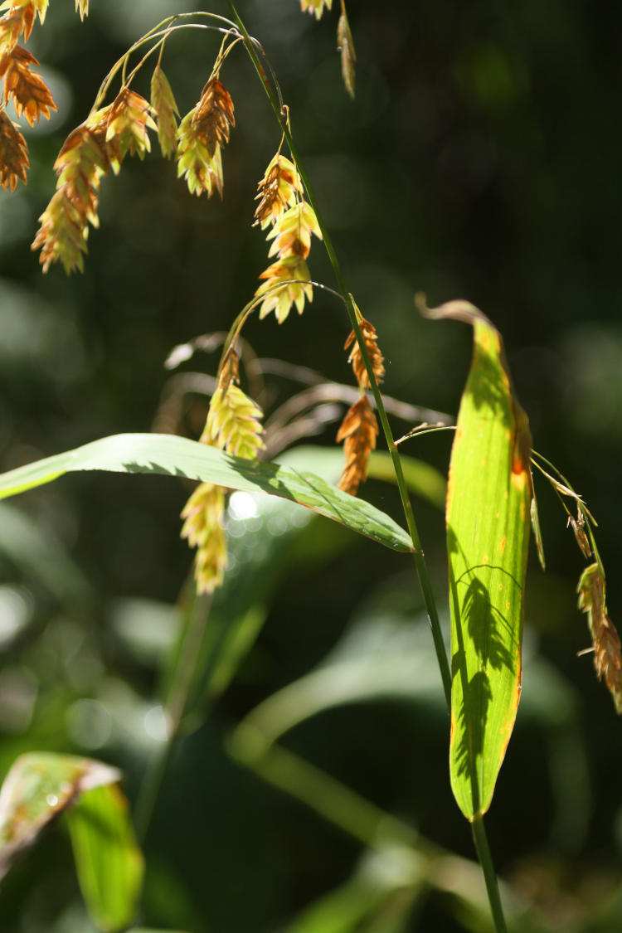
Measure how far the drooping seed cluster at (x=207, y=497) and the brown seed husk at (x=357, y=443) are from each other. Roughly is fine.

Around 47 mm.

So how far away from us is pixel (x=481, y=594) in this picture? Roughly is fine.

Around 265 mm.

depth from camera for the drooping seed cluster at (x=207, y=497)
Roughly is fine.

Around 311 mm.

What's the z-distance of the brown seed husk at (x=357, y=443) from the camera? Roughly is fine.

Around 289 mm.

